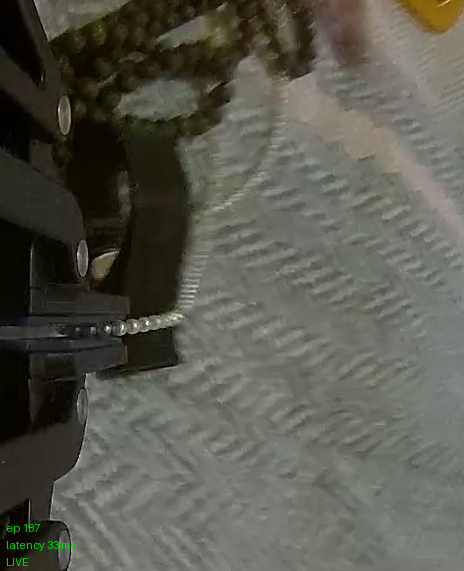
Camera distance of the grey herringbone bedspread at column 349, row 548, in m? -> 0.252m.
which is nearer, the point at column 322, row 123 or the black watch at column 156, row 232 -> The black watch at column 156, row 232.
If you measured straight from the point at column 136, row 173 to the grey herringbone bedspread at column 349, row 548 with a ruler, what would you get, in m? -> 0.173m.
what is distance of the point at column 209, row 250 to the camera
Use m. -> 0.234m.
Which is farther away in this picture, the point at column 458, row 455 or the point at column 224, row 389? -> The point at column 458, row 455.
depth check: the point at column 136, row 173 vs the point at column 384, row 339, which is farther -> The point at column 384, row 339.
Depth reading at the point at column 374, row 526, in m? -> 0.267m.
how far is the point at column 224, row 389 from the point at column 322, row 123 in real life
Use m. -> 0.135m.
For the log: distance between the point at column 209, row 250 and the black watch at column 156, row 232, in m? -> 0.054m.
